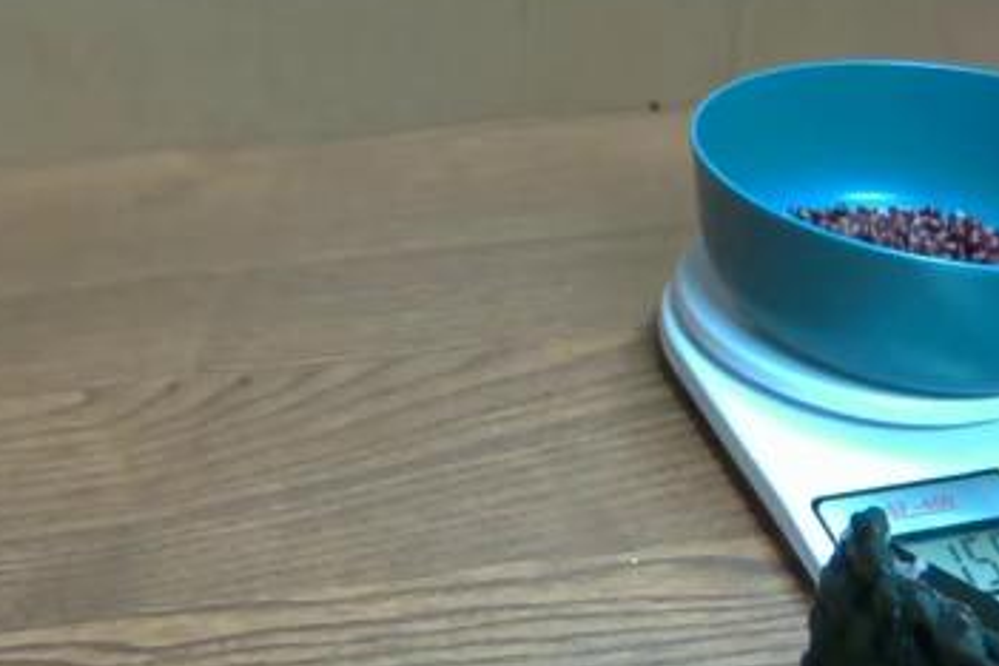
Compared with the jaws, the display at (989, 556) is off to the right.
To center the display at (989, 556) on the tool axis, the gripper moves 0.181 metres right and 0.134 metres down.
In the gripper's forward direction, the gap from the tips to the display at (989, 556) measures 0.139 metres.
